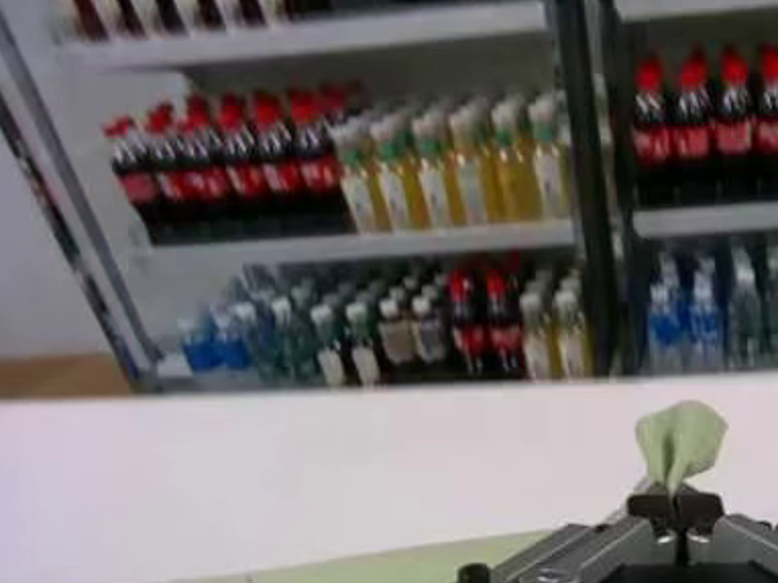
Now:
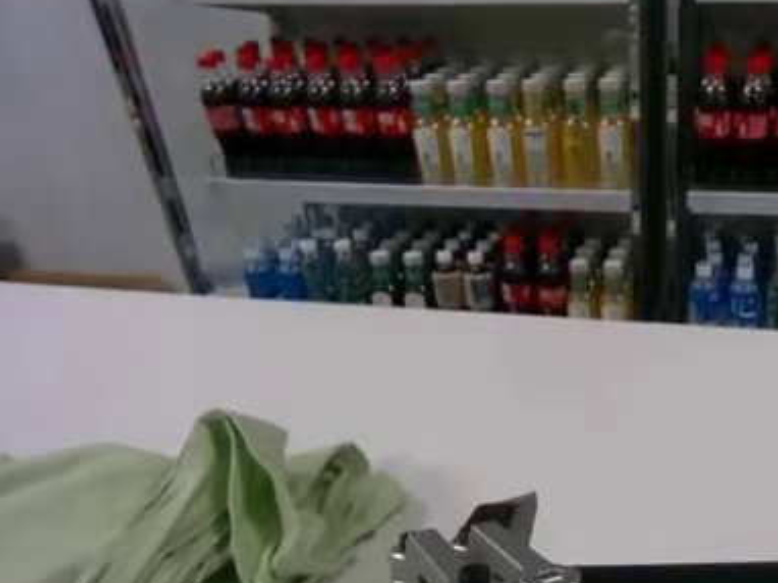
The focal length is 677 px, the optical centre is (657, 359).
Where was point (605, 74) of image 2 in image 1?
[536, 102]
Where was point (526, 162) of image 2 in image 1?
[462, 201]
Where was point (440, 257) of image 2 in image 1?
[385, 308]
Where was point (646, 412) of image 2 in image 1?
[571, 496]
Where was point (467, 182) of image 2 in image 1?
[403, 228]
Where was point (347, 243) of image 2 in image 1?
[286, 304]
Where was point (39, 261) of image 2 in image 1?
out of view
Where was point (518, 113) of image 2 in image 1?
[449, 151]
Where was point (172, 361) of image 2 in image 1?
[35, 487]
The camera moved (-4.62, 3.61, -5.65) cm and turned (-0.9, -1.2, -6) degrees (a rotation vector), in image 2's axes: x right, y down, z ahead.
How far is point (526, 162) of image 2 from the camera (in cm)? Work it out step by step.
Same point in image 1: (462, 201)
Lens distortion: small
Corrected for the turn = (462, 201) rotated by (0.9, 1.2, 6) degrees = (495, 172)
Shift in x = 495 - 526 = -31 px
Pixels from centre = 495 - 657 = -162 px
Depth = (focal length · move right - pixels from centre · move ahead) / shift = (677 · (-4.62) - (-162) · (-5.65)) / (-31) = (-3127.74 - 915.3) / (-31) = -4043.04 / (-31) = 130.4 cm
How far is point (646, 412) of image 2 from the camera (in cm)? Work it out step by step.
Same point in image 1: (571, 496)
Lens distortion: small
Corrected for the turn = (571, 496) rotated by (0.9, 1.2, 6) degrees = (572, 476)
Shift in x = 572 - 646 = -74 px
Pixels from centre = 572 - 657 = -85 px
Depth = (focal length · move right - pixels from centre · move ahead) / shift = (677 · (-4.62) - (-85) · (-5.65)) / (-74) = (-3127.74 - 480.25) / (-74) = -3607.99 / (-74) = 48.8 cm
